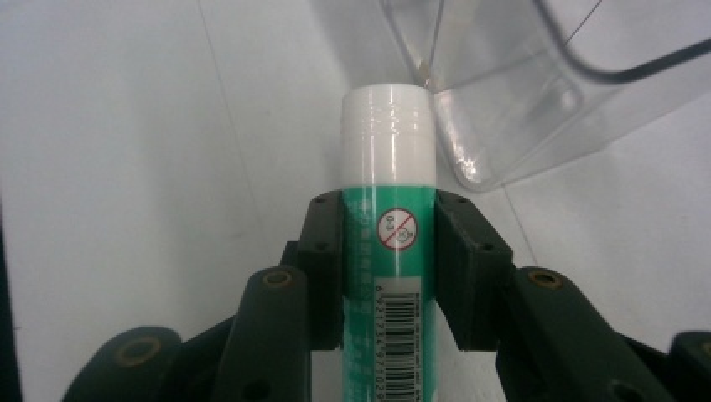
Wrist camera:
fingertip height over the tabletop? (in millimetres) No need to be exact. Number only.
26
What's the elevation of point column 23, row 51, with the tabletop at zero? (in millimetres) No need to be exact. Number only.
0
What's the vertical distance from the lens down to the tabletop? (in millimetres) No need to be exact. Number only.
138
